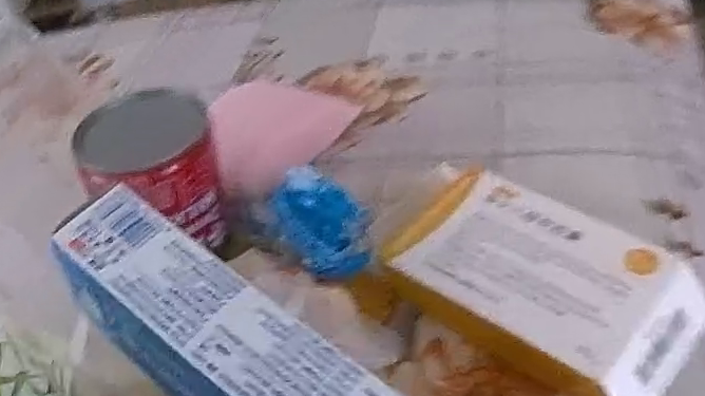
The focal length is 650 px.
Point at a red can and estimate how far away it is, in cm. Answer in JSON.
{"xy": [147, 138], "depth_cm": 26.6}
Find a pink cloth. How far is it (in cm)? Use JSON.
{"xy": [264, 125], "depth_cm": 39.4}
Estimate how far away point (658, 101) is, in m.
0.337
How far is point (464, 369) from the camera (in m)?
0.249
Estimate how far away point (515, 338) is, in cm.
23.1
